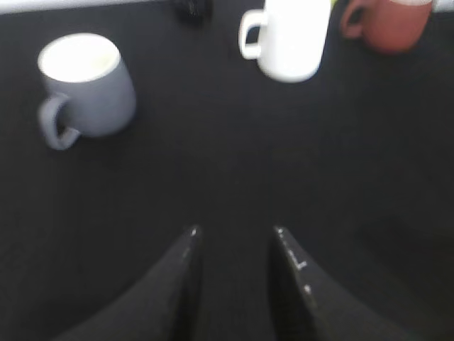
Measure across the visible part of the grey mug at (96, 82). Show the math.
True size ≈ 8.2 cm
Opposite edges: (49, 97), (128, 72)
Apparent size = √((128 − 49)² + (97 − 72)²) = 83 px
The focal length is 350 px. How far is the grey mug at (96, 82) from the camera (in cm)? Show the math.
Distance = focal length × true size ÷ apparent size = 350 × 8.2 ÷ 83 = 34.6 cm
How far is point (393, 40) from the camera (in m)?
0.510
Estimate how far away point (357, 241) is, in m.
0.311
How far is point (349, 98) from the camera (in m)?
0.439
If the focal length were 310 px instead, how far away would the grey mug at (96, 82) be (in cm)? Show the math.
Distance = focal length × true size ÷ apparent size = 310 × 8.2 ÷ 83 = 30.6 cm
